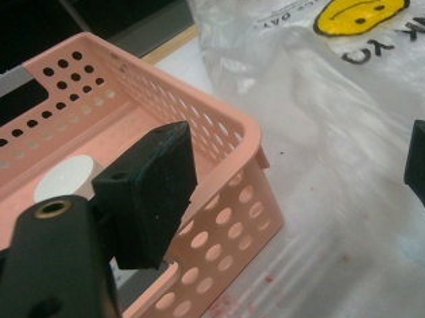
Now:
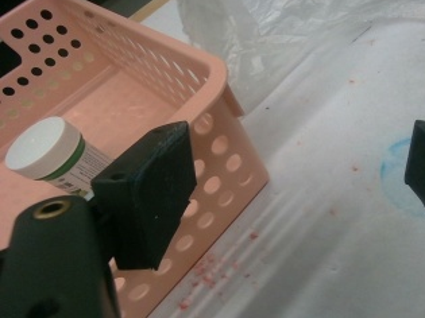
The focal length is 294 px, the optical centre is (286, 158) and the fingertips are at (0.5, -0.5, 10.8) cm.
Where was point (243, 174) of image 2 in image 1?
[262, 219]
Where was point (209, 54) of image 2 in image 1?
[243, 114]
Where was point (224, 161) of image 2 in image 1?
[248, 208]
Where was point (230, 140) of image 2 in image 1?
[254, 190]
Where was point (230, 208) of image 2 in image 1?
[247, 251]
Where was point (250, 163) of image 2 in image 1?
[269, 209]
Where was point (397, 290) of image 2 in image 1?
out of view
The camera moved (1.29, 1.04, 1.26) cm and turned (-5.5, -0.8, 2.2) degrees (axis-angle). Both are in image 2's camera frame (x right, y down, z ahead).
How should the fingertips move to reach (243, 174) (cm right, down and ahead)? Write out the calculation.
In image 1: (262, 219)
Lens distortion: small
With the camera's turn undone = (262, 219) rotated by (5.5, 0.8, -2.2) degrees = (268, 191)
Shift in x = 268 - 243 = 25 px
Pixels from centre = 268 - 286 = -18 px
Depth = (focal length * move right - pixels from centre * move ahead) / shift = (294 * 1.29 - (-18) * 1.26) / 25 = (379.26 - (-22.68)) / 25 = 401.94 / 25 = 16.1 cm
Right of the camera = (x - centre x) * depth / focal length = (243 - 286) * 16.1 / 294 = -2.4 cm
Down from the camera = (y - centre y) * depth / focal length = (174 - 158) * 16.1 / 294 = 0.9 cm
From the fingertips = (right, down, depth) - fingertips = (-2.4, 0.9, 16.1) - (0.5, -0.5, 10.8) = (-2.9, 1.4, 5.3) cm
Would the fingertips close on that exact spot? no
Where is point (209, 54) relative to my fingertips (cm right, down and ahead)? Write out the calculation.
In image 1: (243, 114)
Lens distortion: small
With the camera's turn undone = (243, 114) rotated by (5.5, 0.8, -2.2) degrees = (244, 86)
Shift in x = 244 - 209 = 35 px
Pixels from centre = 244 - 286 = -42 px
Depth = (focal length * move right - pixels from centre * move ahead) / shift = (294 * 1.29 - (-42) * 1.26) / 35 = (379.26 - (-52.92)) / 35 = 432.18 / 35 = 12.3 cm
Right of the camera = (x - centre x) * depth / focal length = (209 - 286) * 12.3 / 294 = -3.2 cm
Down from the camera = (y - centre y) * depth / focal length = (54 - 158) * 12.3 / 294 = -4.4 cm
From the fingertips = (right, down, depth) - fingertips = (-3.2, -4.4, 12.3) - (0.5, -0.5, 10.8) = (-3.7, -3.9, 1.5) cm
Would the fingertips close on that exact spot? no
